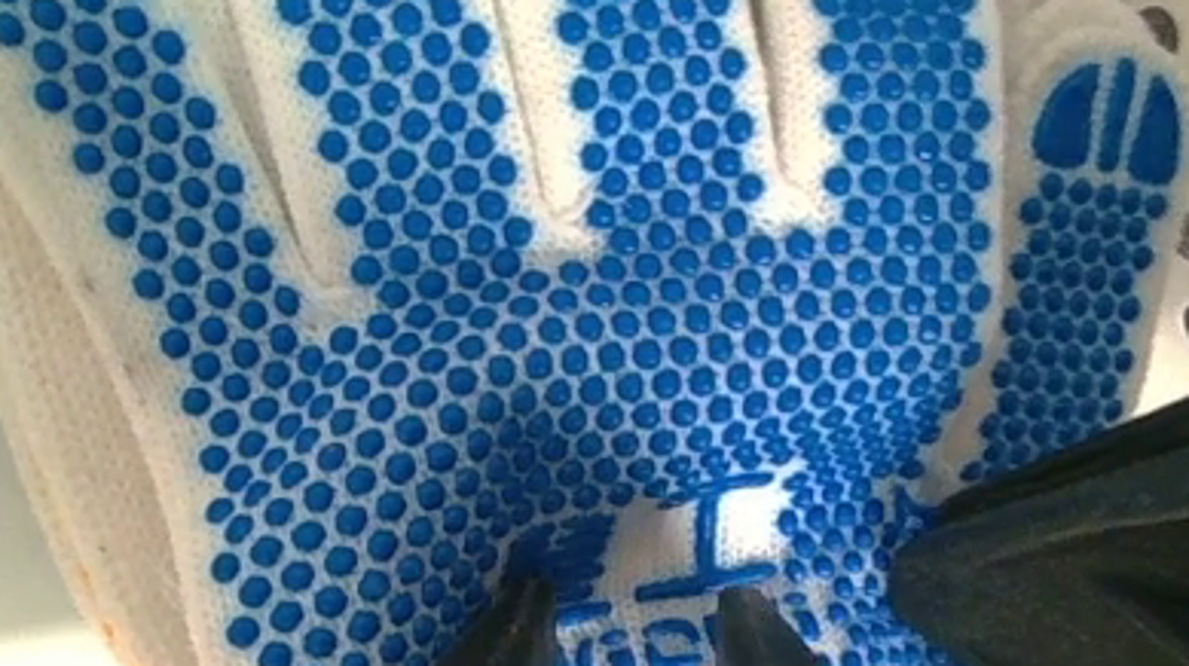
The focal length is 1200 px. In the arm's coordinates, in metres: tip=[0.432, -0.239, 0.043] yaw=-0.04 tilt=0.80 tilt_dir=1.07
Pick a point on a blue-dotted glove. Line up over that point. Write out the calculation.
Blue-dotted glove: at (484, 105)
Spot straight below the gripper: (634, 610)
Offset right in the image ≈ -0.018 m
Offset up in the image ≈ 0.059 m
Image right, in the arm's axes = (cos(yaw), sin(yaw)) = (cos(-0.04), sin(-0.04)) = (0.999, -0.040)
Image up, in the arm's axes = (-sin(yaw), cos(yaw)) = (0.040, 0.999)
Move = offset right · image right + offset up · image up = -0.018 · (0.999, -0.040) + 0.059 · (0.040, 0.999) = (-0.016, 0.060) m
Target = tip + move = (0.432, -0.239) + (-0.016, 0.060) = (0.416, -0.179) m
Length of the move = √((-0.016)² + 0.060²) = 0.062 m
Lined up before the move (within 0.02 m)? 0.062 ≥ 0.02, so no
